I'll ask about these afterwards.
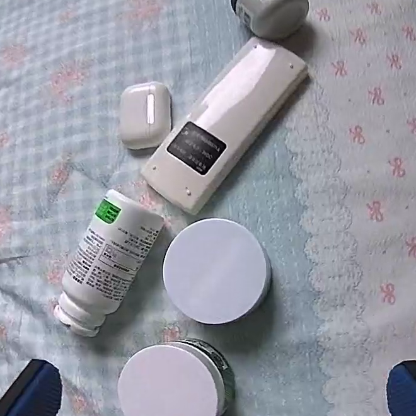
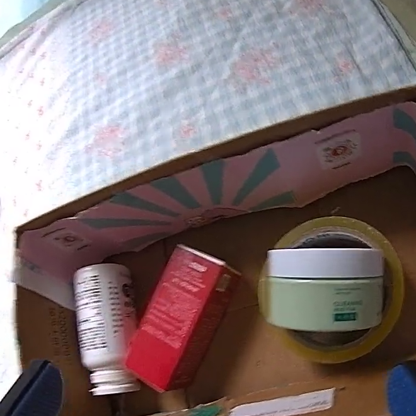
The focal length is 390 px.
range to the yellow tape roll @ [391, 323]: 216 mm
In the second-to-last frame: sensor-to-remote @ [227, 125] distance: 278 mm
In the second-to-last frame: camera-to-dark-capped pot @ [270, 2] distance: 250 mm
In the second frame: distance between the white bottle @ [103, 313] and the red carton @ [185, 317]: 70 mm
